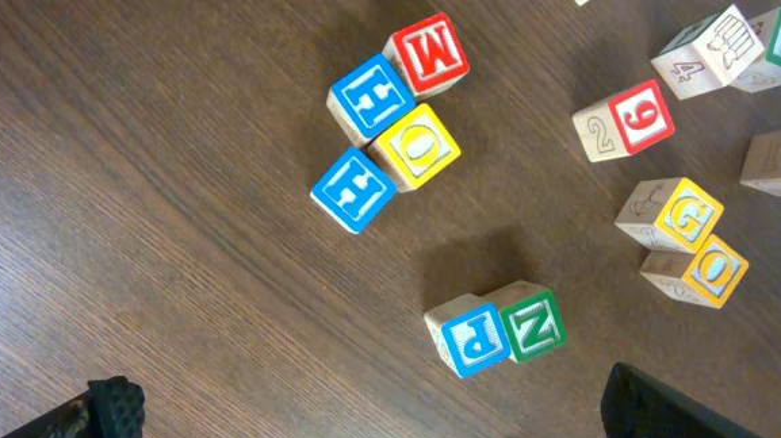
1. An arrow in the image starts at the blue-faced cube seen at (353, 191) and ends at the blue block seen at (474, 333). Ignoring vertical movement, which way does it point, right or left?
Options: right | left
right
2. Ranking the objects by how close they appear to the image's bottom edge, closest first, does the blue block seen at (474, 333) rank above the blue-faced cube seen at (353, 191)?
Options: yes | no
yes
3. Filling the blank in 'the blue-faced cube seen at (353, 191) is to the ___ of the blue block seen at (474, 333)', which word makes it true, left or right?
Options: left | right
left
